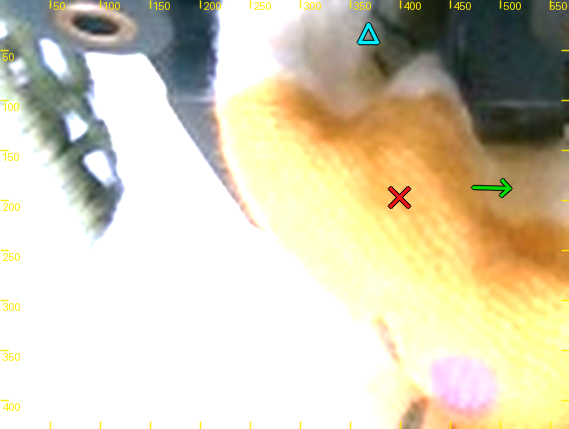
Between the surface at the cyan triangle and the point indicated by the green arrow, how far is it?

2.0 centimetres.

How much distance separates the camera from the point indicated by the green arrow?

8.9 centimetres.

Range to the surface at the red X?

8.0 centimetres.

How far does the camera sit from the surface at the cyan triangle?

8.8 centimetres.

